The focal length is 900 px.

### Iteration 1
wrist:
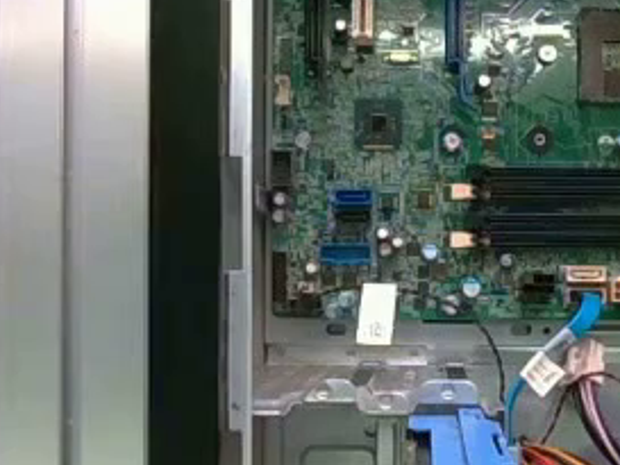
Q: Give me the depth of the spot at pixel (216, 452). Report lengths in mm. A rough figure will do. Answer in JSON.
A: {"estimate_mm": 249}
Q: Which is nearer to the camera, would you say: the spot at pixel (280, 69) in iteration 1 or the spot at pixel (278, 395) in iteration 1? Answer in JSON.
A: {"estimate": "spot at pixel (278, 395) in iteration 1"}
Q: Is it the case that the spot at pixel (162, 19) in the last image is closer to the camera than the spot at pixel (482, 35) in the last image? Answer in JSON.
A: {"estimate": true}

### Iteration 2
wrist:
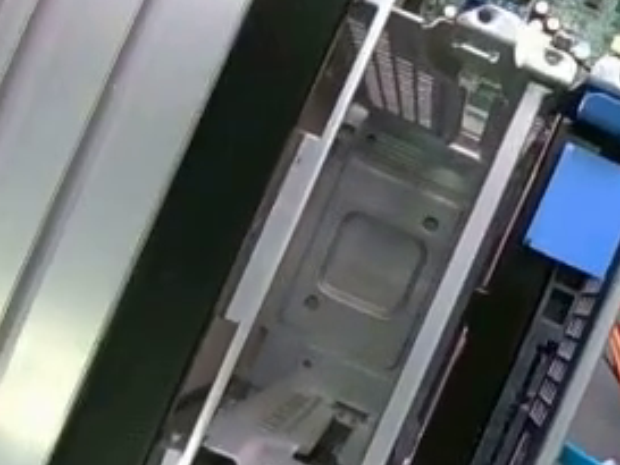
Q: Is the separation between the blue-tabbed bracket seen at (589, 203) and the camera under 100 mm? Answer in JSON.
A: {"estimate": false}
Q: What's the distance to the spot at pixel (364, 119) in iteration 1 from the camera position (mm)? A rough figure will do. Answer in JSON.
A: {"estimate_mm": 404}
